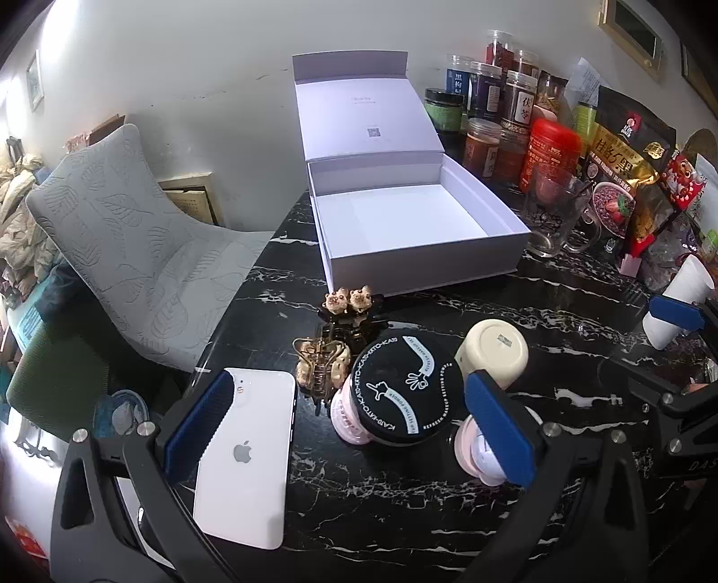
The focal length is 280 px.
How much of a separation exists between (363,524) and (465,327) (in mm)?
194

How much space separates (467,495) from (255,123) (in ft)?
2.726

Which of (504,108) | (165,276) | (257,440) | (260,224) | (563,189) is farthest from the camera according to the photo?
(260,224)

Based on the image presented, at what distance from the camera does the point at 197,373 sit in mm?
219

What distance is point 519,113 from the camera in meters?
0.353

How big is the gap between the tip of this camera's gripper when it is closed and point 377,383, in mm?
30

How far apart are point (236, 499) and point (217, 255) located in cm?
73.9

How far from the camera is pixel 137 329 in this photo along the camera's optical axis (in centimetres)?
53.5

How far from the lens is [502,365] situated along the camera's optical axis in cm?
16.6

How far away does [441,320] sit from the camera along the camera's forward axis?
253 mm

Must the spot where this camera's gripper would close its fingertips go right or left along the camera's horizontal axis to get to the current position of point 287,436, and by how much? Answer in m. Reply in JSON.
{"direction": "left", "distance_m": 0.046}

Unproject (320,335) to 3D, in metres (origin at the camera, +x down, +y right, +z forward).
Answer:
(0.038, -0.024, 0.216)

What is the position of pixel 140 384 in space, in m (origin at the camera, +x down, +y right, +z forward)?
(0.355, -0.772, 0.746)

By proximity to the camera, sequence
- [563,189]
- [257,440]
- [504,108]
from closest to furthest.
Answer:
[257,440], [563,189], [504,108]

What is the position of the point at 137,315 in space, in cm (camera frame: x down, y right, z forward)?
(7.2, -54.1, 54.4)

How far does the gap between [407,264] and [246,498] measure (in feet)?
0.774

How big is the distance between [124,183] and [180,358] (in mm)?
527

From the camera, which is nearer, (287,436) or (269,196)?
(287,436)

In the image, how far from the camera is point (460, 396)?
0.462ft

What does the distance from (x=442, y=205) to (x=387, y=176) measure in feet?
0.326

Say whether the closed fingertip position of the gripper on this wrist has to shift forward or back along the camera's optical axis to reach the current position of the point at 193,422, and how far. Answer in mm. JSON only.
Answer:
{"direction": "back", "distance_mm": 60}

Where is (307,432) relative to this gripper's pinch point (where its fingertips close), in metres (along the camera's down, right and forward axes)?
(0.075, -0.032, 0.055)

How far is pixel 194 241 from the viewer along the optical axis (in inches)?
30.01

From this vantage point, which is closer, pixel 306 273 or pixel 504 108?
pixel 306 273

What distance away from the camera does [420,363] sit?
156mm

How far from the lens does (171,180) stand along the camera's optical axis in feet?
2.565

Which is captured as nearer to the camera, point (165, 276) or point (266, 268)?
point (266, 268)
